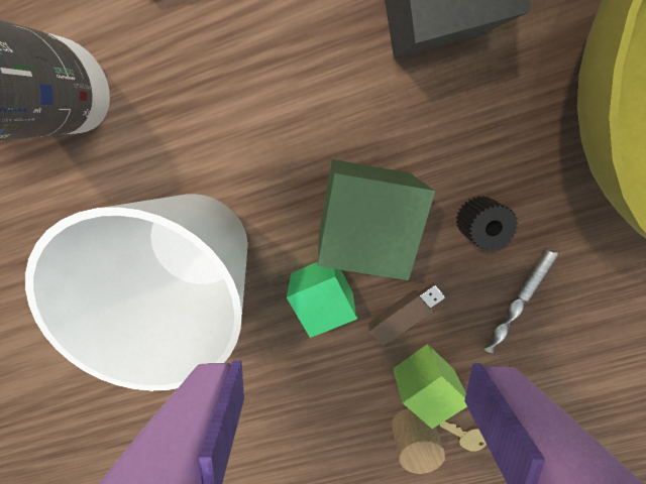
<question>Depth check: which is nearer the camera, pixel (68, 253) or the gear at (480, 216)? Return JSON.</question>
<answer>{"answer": "pixel (68, 253)"}</answer>
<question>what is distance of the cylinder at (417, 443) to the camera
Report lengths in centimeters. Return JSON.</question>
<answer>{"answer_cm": 23.7}</answer>
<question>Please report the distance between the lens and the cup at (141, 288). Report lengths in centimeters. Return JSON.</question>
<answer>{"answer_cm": 19.6}</answer>
